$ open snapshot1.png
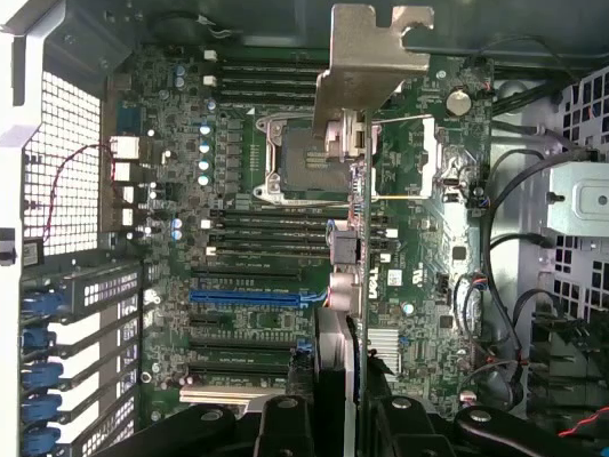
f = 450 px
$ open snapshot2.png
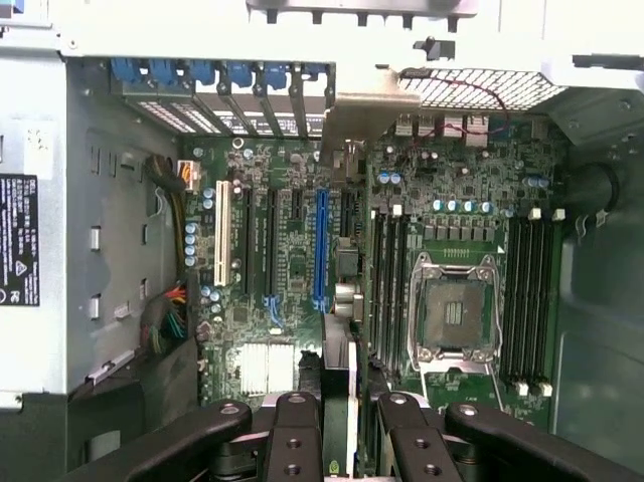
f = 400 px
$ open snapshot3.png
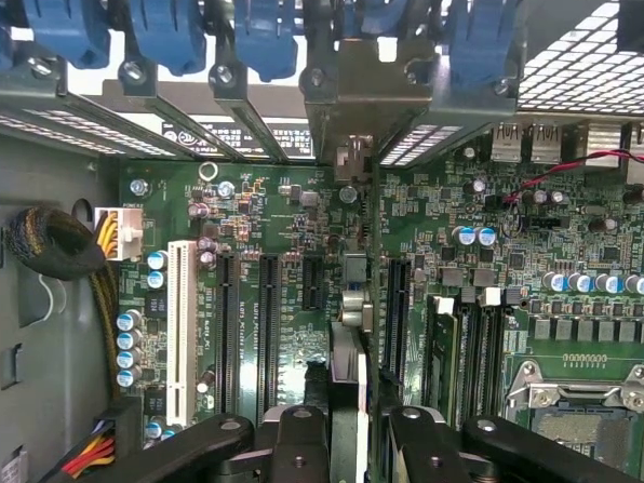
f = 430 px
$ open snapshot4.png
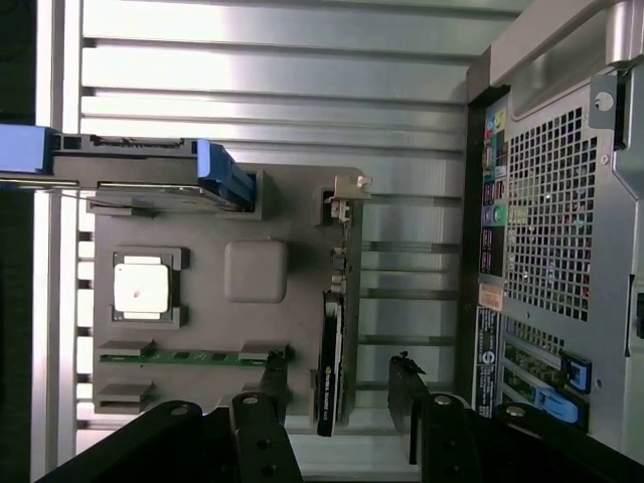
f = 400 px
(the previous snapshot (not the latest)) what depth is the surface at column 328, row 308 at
20.7 cm
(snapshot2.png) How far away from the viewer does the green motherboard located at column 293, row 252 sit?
33.6 cm
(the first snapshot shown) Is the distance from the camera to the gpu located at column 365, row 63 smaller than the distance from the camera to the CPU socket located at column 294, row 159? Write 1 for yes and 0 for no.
1
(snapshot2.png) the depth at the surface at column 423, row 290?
33.7 cm
